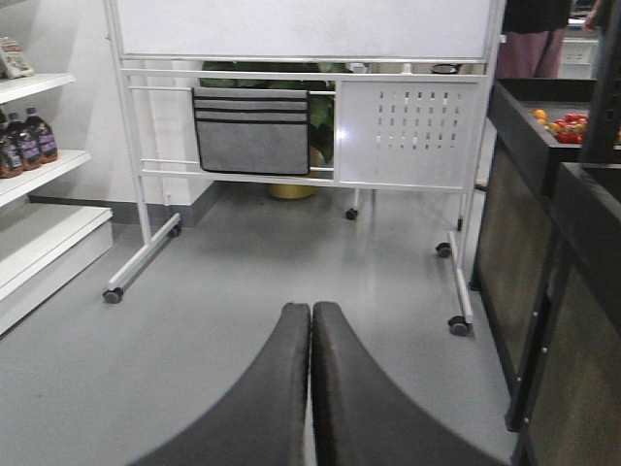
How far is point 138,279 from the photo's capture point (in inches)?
71.77

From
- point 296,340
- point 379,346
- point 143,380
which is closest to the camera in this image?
point 296,340

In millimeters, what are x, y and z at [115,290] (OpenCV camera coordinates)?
(-676, 257, 1693)

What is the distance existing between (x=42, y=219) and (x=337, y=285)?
1.239 m

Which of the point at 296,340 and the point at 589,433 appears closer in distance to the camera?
the point at 296,340

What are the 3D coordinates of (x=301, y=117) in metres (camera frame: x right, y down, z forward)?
(-0.026, -0.332, 1.599)

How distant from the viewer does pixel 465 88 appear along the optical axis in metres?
1.461

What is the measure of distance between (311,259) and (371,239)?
0.314m

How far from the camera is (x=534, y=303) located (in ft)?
3.694

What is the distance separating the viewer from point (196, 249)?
2.012 m

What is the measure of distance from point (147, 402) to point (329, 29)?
1.169 m

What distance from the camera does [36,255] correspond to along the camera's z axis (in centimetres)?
171.5

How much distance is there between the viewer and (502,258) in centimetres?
150.7

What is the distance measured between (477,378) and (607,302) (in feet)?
2.343

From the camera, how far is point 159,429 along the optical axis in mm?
1202

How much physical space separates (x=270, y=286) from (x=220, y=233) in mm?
506

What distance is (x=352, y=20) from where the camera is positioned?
1.413 m

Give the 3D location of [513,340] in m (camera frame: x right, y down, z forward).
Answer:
(0.566, 0.340, 1.336)

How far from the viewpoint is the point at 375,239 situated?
82.16 inches

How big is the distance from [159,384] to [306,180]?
2.604 feet

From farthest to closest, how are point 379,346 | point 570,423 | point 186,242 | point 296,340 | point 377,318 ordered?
point 186,242
point 377,318
point 379,346
point 570,423
point 296,340

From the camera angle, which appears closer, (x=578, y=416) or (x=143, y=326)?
(x=578, y=416)
